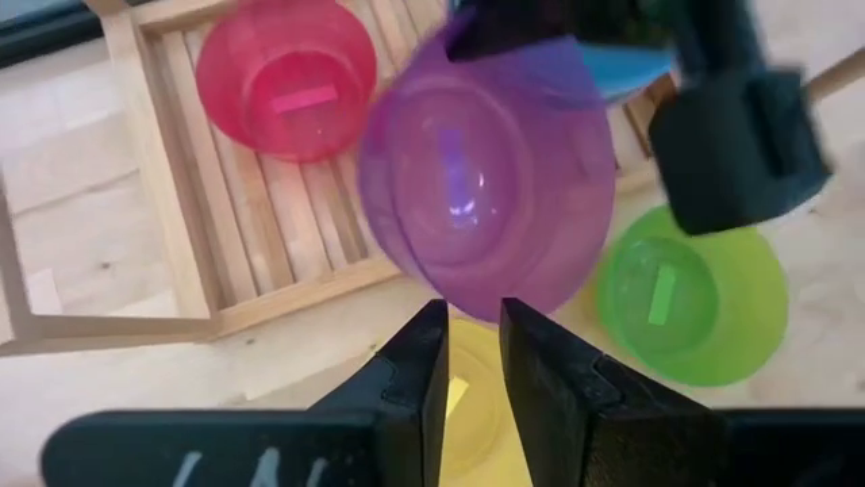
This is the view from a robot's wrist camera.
Determine if the red bowl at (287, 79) is positioned left of the end effector.
Yes
How far ahead of the fingertips, along the gripper's axis, is the red bowl in millimetres? A rough figure will do.
260
